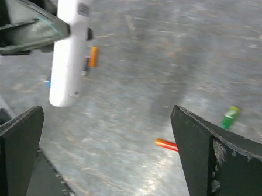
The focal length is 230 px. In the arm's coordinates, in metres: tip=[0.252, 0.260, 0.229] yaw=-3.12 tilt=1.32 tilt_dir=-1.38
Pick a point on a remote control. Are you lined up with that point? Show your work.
Remote control: at (69, 41)
Spot straight below the gripper: (192, 143)
Offset right in the image ≈ -0.062 m
Offset up in the image ≈ 0.088 m
Image right, in the arm's axes = (cos(yaw), sin(yaw)) = (cos(-3.12), sin(-3.12)) = (-1.000, -0.022)
Image up, in the arm's axes = (-sin(yaw), cos(yaw)) = (0.022, -1.000)
Move = offset right × image right + offset up × image up = -0.062 × (-1.000, -0.022) + 0.088 × (0.022, -1.000) = (0.064, -0.087) m
Target = tip + move = (0.252, 0.260) + (0.064, -0.087) = (0.316, 0.173) m
Length of the move = √(0.064² + (-0.087)²) = 0.108 m
Lined up (within 0.02 m)? 0.108 ≥ 0.02, so no
